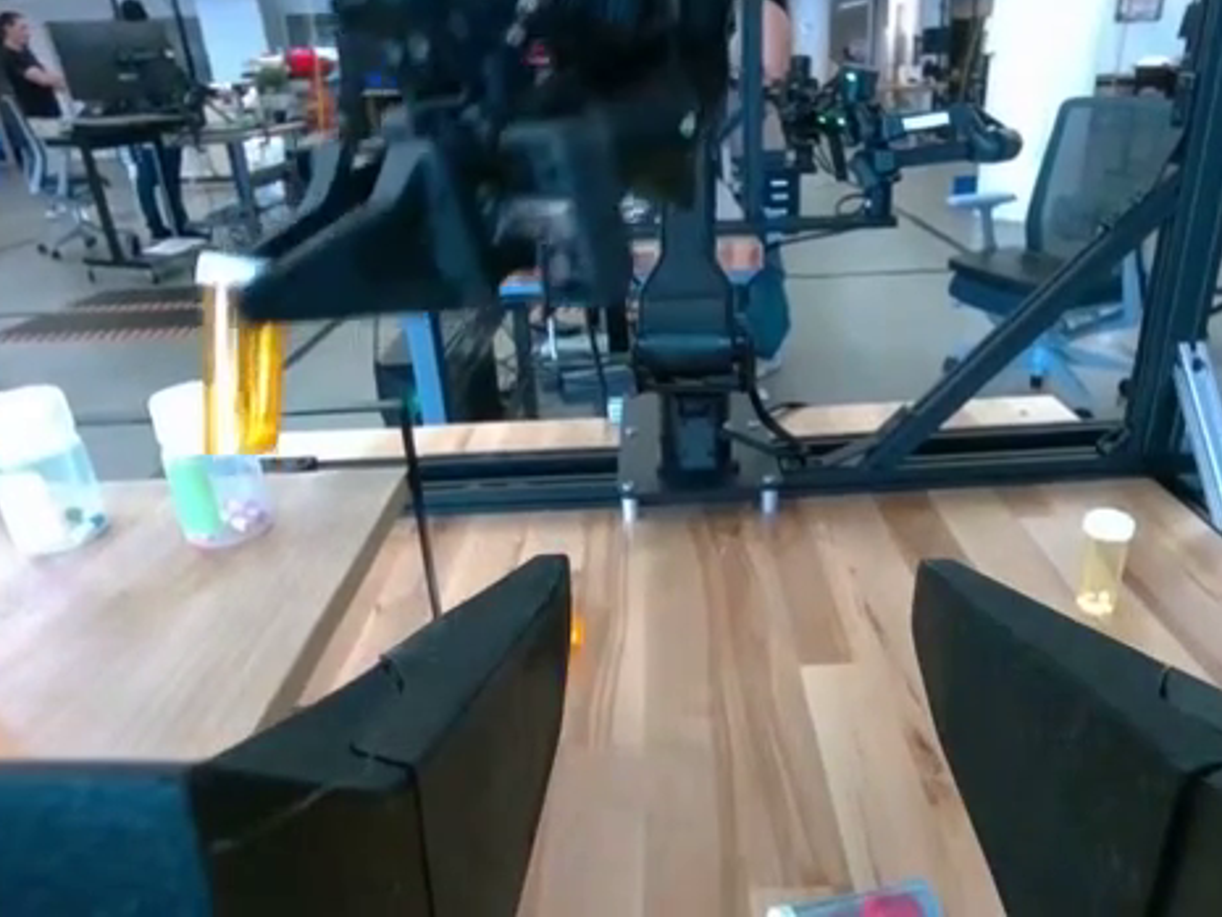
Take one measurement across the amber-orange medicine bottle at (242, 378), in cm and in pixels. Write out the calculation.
True size ≈ 6.1 cm
Opposite edges: (238, 257), (245, 452)
Apparent size = √((245 - 238)² + (452 - 257)²) = 195 px
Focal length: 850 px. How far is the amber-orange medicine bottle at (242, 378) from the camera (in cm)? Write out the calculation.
Distance = focal length · true size / apparent size = 850 · 6.1 / 195 = 26.6 cm
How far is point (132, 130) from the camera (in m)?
4.632
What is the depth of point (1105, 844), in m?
0.069
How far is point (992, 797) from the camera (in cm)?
8.7
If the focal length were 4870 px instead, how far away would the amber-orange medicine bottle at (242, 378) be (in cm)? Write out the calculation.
Distance = focal length · true size / apparent size = 4870 · 6.1 / 195 = 152.3 cm
